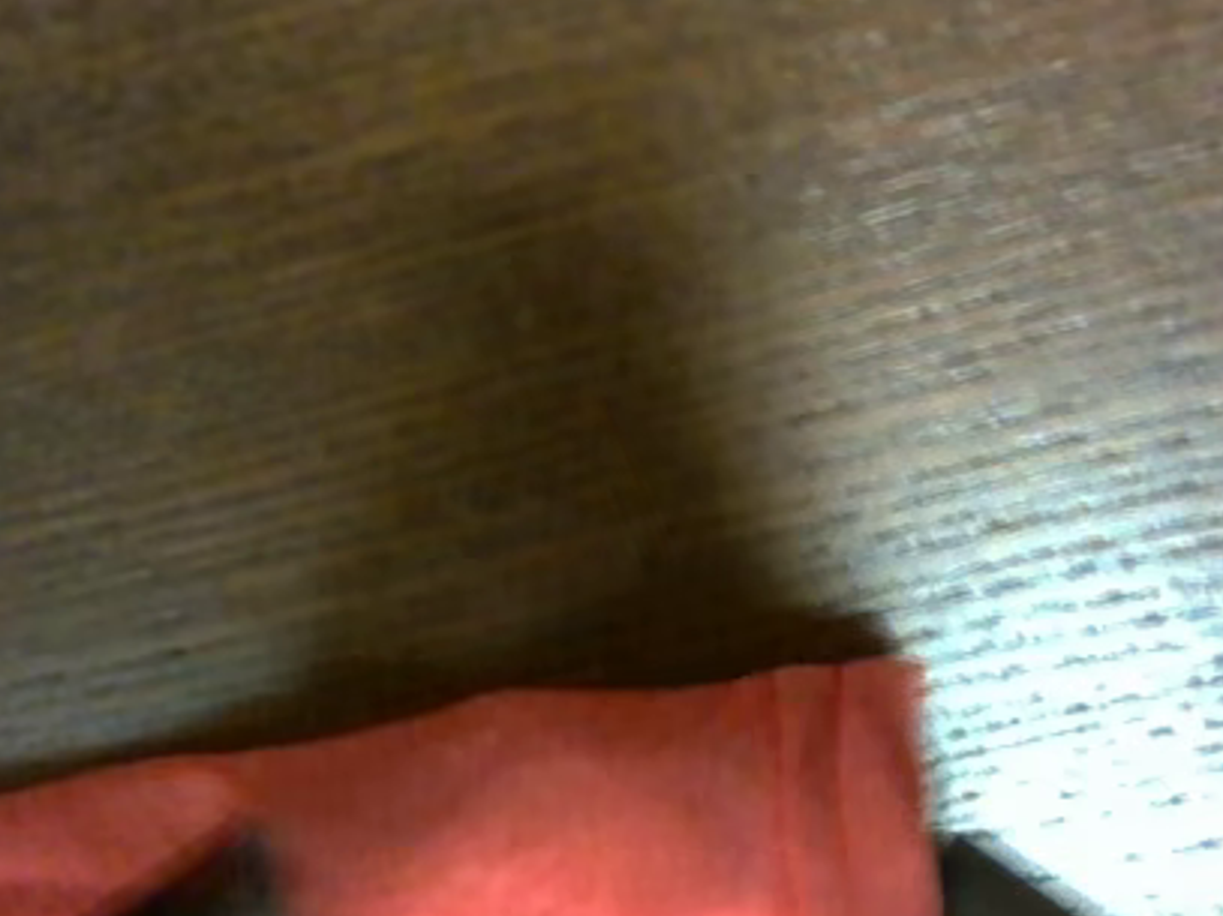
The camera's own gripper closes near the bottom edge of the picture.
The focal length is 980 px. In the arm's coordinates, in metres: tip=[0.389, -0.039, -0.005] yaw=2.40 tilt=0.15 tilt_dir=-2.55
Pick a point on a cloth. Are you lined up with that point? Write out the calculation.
Cloth: at (602, 872)
Where the gripper would land: (596, 876)
Offset right in the picture ≈ 0.000 m
Offset up in the picture ≈ 0.003 m
Picture right, in the arm's axes = (cos(yaw), sin(yaw)) = (cos(2.40), sin(2.40)) = (-0.737, 0.675)
Picture up, in the arm's axes = (-sin(yaw), cos(yaw)) = (-0.675, -0.737)
Move = offset right * picture right + offset up * picture up = 0.000 * (-0.737, 0.675) + 0.003 * (-0.675, -0.737) = (-0.002, -0.002) m
Goal = tip + move = (0.389, -0.039) + (-0.002, -0.002) = (0.387, -0.041) m
Distance to move = sqrt((-0.002)^2 + (-0.002)^2) = 0.003 m
Lined up (within 0.02 m)? 0.003 < 0.02, so yes
